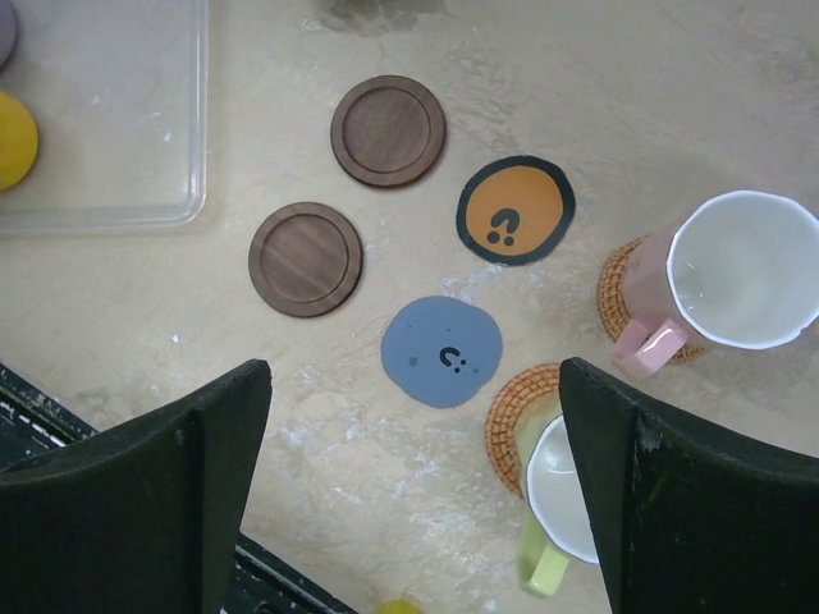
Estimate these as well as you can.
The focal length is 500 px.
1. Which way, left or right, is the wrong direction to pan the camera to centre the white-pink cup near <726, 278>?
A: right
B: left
B
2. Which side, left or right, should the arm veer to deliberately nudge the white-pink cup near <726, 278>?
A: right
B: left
A
